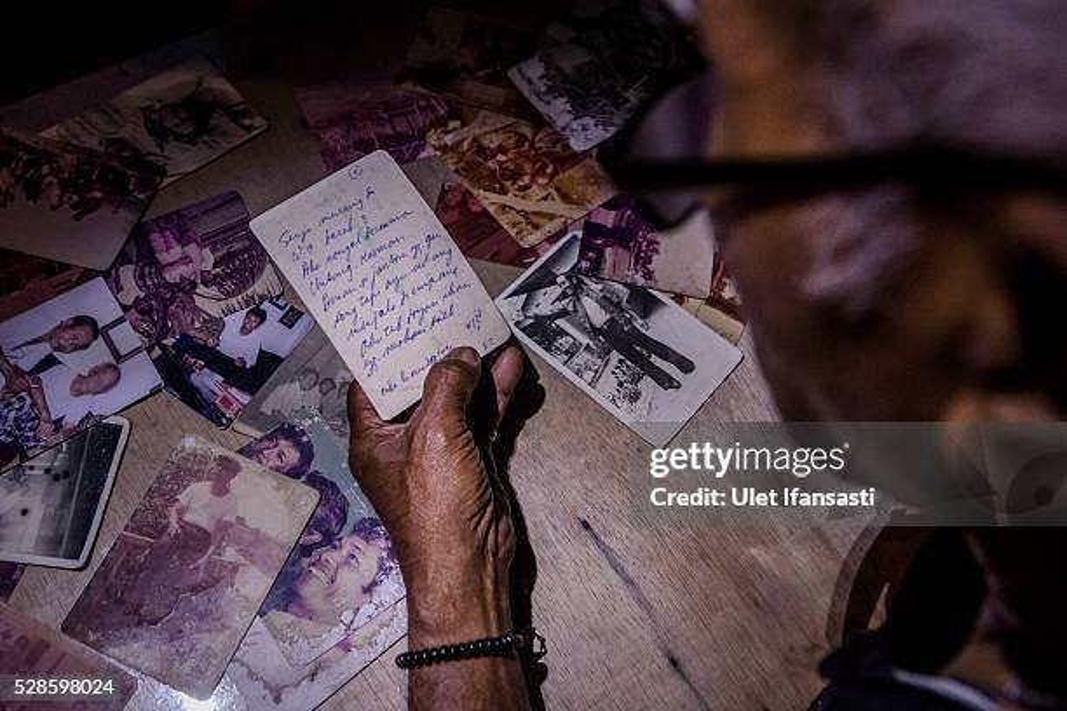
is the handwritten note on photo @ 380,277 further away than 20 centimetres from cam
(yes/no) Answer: Yes.
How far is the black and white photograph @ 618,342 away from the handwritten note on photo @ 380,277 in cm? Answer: Around 12.7 centimetres, point to point.
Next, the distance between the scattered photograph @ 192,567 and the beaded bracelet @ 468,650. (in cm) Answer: About 14.4 centimetres apart.
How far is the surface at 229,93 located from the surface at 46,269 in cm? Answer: Just about 13.7 centimetres.
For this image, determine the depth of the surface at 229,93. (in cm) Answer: 61.9 centimetres from the camera.
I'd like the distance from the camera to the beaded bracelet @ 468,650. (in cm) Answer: Estimated at 52.0 centimetres.
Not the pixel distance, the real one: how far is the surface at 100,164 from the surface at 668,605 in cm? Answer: roughly 37.8 centimetres
